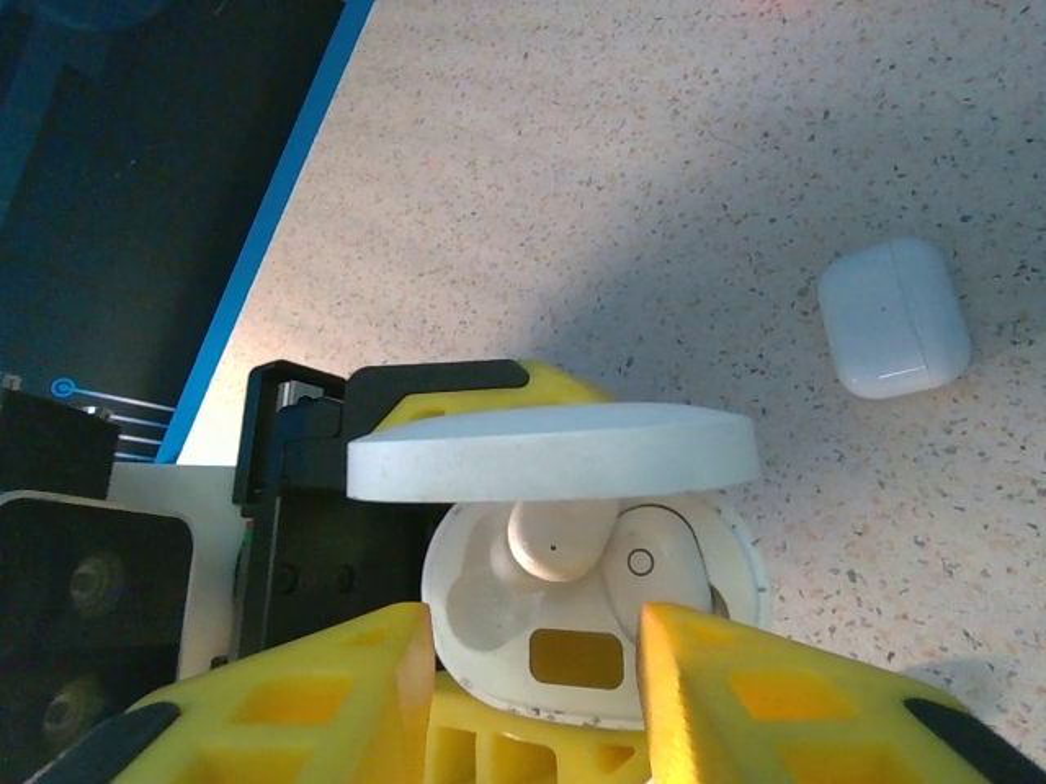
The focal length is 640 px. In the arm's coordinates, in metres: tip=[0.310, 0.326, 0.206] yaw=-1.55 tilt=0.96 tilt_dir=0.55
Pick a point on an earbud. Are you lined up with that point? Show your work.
Earbud: pixel (558, 538)
Spot straight below the gripper: (590, 633)
Gap right in the picture ≈ -0.002 m
Gap up in the picture ≈ 0.015 m
Picture right, in the arm's axes = (cos(yaw), sin(yaw)) = (cos(-1.55), sin(-1.55)) = (0.021, -1.000)
Picture up, in the arm's axes = (-sin(yaw), cos(yaw)) = (1.000, 0.021)
Move = gap right · picture right + gap up · picture up = -0.002 · (0.021, -1.000) + 0.015 · (1.000, 0.021) = (0.015, 0.002) m
Goal = tip + move = (0.310, 0.326) + (0.015, 0.002) = (0.325, 0.328) m
Length of the move = √(0.015² + 0.002²) = 0.015 m
Lined up (within 0.02 m)? 0.015 < 0.02, so yes
